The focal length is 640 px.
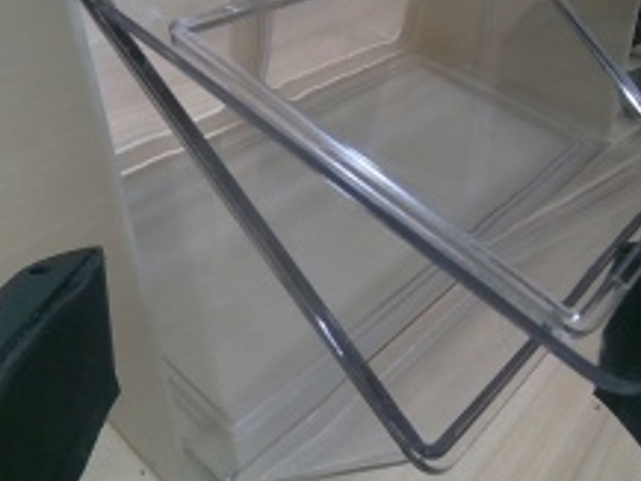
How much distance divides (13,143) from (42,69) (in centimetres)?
3.1

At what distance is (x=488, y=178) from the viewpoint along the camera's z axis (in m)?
0.283

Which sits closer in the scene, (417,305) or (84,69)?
(84,69)

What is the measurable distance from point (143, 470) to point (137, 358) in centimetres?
4.4

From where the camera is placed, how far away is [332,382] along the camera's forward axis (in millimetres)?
192

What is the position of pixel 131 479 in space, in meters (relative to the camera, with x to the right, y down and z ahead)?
(-0.049, 0.061, 0.162)

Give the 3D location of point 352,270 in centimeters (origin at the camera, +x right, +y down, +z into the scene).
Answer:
(1.1, 1.1, 22.9)

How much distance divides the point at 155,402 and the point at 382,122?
196 millimetres

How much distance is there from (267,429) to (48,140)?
0.325ft

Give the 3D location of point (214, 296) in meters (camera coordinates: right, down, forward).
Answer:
(-0.035, 0.018, 0.209)

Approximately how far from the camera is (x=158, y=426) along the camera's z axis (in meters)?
0.147

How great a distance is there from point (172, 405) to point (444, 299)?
11.6 cm

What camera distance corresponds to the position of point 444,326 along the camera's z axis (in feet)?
0.712

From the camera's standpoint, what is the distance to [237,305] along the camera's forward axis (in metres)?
0.208

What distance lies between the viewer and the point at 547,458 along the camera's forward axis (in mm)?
186

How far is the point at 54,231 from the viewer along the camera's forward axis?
0.438ft

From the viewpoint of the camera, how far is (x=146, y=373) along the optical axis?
0.453 ft

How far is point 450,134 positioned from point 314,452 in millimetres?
181

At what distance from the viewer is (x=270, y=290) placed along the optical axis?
0.705ft
